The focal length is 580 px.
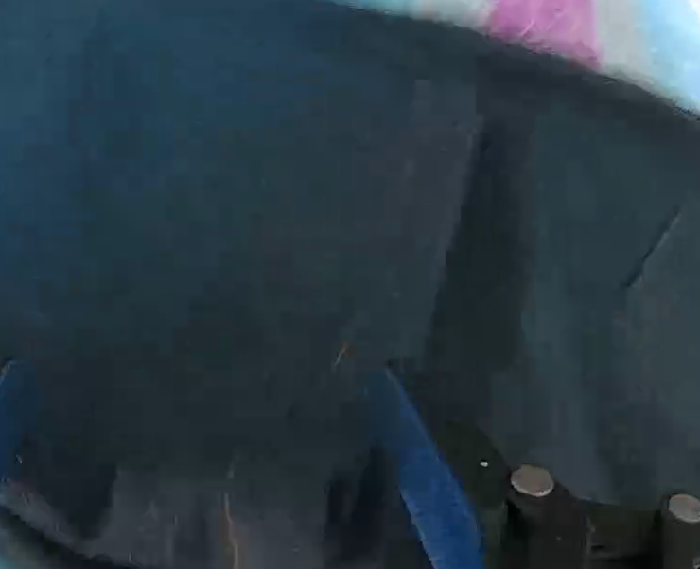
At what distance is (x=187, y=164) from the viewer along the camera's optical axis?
7.07 inches

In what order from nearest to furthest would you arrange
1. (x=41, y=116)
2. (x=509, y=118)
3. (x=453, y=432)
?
1. (x=453, y=432)
2. (x=41, y=116)
3. (x=509, y=118)

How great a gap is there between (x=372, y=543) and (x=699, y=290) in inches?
6.43

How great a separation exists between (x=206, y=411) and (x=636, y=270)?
0.16 metres

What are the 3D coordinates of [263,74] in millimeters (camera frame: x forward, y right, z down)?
(209, -31, -79)

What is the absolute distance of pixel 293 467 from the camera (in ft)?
0.43

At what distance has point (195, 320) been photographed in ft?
0.49

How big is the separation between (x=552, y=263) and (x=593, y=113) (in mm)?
96

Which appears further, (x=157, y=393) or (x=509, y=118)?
(x=509, y=118)

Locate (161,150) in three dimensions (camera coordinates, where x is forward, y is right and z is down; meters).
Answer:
(0.180, -0.061, -0.044)

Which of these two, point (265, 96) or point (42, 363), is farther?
point (265, 96)

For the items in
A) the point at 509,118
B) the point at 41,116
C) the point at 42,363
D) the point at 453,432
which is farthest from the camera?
the point at 509,118

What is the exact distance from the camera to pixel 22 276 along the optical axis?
0.14 metres

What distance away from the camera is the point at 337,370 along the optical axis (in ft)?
0.50

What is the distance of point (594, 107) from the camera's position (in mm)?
248

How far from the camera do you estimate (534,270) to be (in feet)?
0.63

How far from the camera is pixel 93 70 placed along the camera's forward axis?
0.625 feet

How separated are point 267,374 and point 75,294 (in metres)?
0.06

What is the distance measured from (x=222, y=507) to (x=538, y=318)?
0.11m

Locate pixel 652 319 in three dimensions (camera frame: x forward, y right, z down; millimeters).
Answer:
(192, 111, 15)

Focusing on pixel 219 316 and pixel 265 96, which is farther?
pixel 265 96

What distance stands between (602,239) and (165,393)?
0.16 meters

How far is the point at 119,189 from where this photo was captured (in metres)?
0.17
